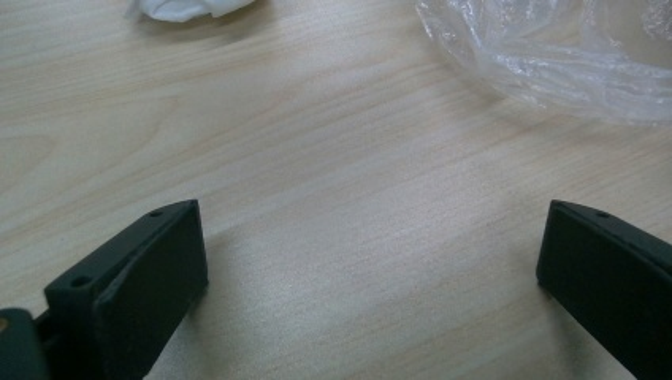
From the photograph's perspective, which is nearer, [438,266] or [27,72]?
[438,266]

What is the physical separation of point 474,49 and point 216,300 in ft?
0.429

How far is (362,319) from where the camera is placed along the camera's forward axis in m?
0.091

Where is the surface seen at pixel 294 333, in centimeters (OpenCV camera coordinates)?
(-1.1, 3.7, 8.9)

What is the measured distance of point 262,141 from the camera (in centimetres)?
11.6

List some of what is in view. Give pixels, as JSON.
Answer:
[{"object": "paper ball", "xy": [186, 7]}]

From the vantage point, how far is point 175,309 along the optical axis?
7.1 centimetres

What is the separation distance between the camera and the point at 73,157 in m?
0.112

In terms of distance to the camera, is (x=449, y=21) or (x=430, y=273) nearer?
(x=430, y=273)

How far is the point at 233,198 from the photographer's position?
10.6 cm

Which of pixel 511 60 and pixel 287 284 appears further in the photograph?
pixel 511 60

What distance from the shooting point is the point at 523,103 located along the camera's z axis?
12.5cm

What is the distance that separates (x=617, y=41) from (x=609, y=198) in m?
0.076

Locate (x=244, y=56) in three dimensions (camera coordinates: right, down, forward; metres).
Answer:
(-0.035, -0.052, 0.134)

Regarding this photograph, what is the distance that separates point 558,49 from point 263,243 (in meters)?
0.138

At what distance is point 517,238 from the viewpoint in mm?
101

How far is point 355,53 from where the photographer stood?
0.136 m

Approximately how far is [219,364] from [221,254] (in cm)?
2.9
